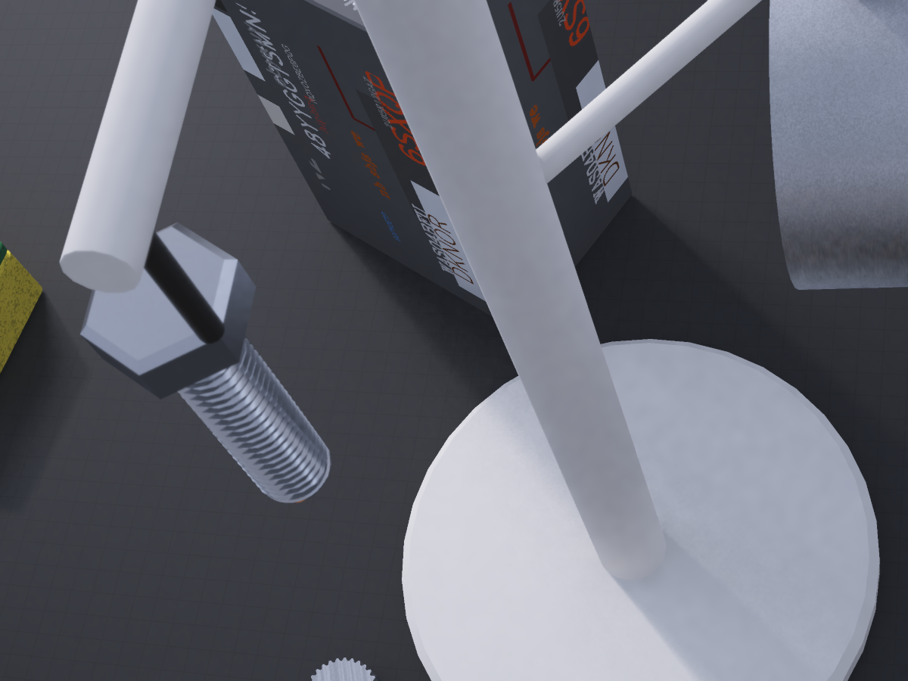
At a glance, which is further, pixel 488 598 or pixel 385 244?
pixel 385 244

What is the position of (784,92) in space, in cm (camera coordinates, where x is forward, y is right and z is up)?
(35.1, 7.0, 5.3)

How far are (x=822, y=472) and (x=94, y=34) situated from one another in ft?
1.184

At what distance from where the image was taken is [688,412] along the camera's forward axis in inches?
20.93

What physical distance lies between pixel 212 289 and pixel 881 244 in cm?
20.4

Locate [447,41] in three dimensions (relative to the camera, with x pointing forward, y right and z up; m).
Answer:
(0.280, -0.001, 0.051)

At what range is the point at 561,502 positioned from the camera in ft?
1.729

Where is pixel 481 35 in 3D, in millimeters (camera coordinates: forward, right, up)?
(285, 5, 53)

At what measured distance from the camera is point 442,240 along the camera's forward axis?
0.546m

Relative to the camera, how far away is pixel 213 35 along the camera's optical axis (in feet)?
2.210

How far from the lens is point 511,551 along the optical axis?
20.60 inches

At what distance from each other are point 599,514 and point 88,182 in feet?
1.009

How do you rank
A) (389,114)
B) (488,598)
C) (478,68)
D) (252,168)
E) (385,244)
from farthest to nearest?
(252,168), (385,244), (488,598), (389,114), (478,68)

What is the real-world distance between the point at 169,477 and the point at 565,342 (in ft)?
0.807

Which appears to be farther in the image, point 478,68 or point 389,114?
point 389,114

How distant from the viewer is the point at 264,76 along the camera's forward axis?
1.732 feet

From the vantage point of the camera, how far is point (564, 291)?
0.361 m

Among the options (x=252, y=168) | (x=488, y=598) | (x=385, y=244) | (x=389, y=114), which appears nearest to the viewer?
(x=389, y=114)

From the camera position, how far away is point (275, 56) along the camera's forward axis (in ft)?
1.657

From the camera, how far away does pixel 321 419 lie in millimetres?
578

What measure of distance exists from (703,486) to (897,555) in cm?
6.3

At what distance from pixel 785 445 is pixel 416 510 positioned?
12.0cm

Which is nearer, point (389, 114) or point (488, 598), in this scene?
point (389, 114)
